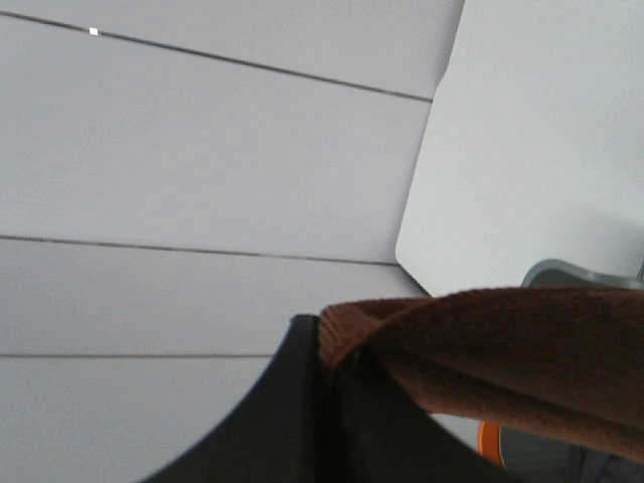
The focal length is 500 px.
Give me the range from the camera to pixel (499, 235). Report lengths in inches. Roughly is fine.
~34 inches
How far does pixel (354, 410) lie from the point of view of this shot (inches)? Roughly is fine.
~3 inches
How far is pixel (430, 214) away from pixel (596, 196) (inches)? Roughly is fine.
~16 inches
Can you tell how far pixel (322, 77) is from the camera (inches)? Roughly is fine.
~39 inches
